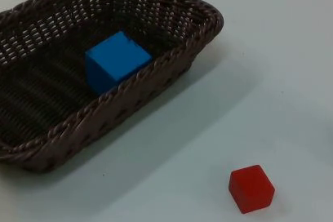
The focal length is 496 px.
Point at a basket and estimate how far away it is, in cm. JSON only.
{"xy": [113, 110], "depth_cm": 47.2}
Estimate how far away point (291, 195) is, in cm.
46.0
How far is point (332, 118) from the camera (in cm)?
52.3
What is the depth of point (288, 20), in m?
0.636
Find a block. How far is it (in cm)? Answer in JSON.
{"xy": [117, 61], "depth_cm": 49.6}
